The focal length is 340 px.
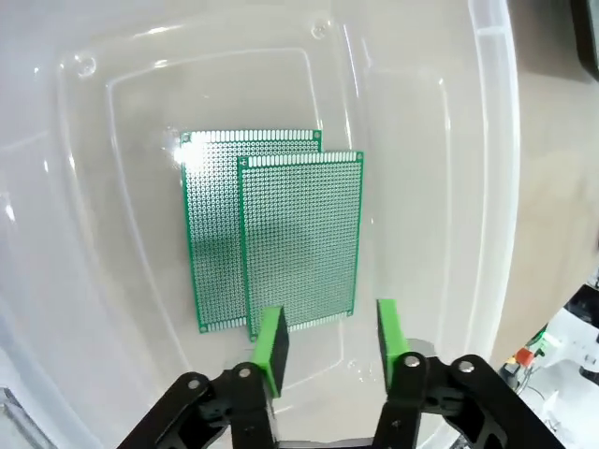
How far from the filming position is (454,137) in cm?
15.5

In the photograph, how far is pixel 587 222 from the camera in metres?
0.473

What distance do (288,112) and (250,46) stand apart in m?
0.045

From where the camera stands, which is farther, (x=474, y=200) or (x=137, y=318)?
(x=137, y=318)

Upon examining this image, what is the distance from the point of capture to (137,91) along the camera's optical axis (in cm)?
15.0

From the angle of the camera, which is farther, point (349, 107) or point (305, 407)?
point (305, 407)

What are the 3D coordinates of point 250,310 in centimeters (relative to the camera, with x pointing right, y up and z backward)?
(-3.2, -5.2, -21.4)

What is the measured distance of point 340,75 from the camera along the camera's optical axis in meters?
0.194

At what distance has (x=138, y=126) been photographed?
0.156 metres

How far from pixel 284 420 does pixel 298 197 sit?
19.2 centimetres

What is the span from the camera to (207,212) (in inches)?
7.33

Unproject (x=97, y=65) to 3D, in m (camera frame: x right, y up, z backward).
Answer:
(-0.102, 0.083, -0.137)

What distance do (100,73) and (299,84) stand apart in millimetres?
111

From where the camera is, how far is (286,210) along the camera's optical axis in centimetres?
20.5

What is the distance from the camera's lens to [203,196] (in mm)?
182

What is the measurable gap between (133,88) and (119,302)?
0.120m

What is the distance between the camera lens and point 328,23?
18.1cm

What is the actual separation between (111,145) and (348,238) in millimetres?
160

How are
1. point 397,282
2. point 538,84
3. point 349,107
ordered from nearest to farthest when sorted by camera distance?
point 349,107 < point 397,282 < point 538,84

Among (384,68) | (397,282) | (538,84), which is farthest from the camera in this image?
(538,84)

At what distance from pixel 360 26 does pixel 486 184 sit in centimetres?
12.7

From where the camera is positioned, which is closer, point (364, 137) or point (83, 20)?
point (83, 20)

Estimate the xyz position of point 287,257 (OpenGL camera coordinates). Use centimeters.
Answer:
(-0.8, -1.8, -21.5)
